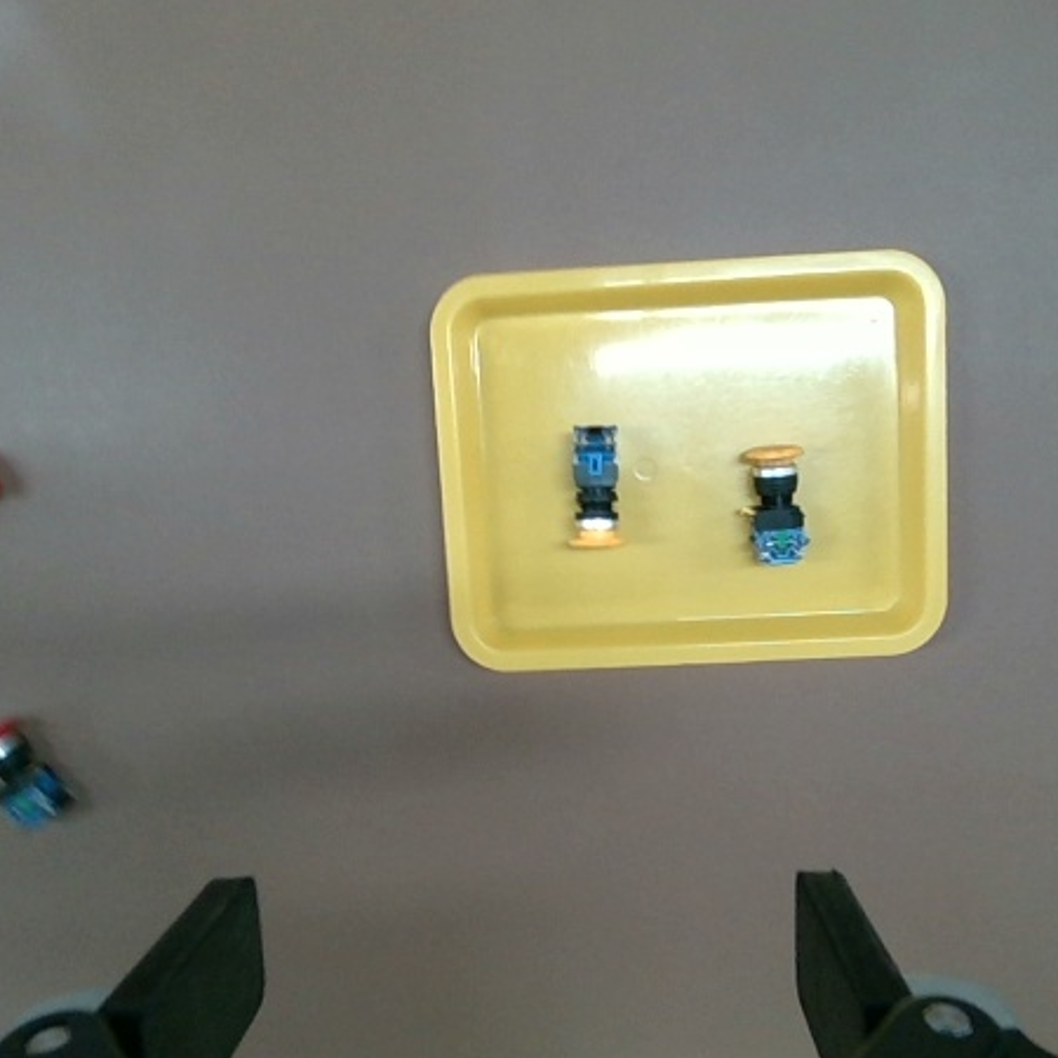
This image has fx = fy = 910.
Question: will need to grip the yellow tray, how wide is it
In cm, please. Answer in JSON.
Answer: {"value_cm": 33.1}

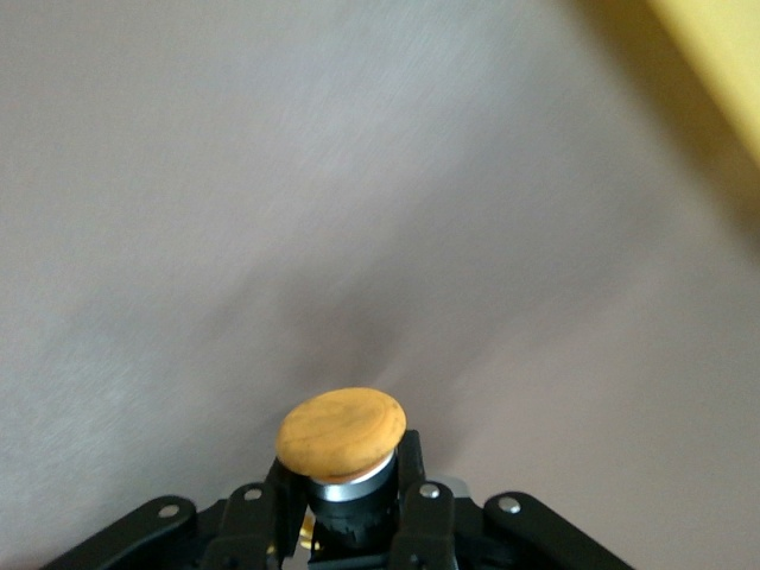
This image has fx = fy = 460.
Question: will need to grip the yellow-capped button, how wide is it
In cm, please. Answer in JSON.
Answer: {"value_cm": 3.8}

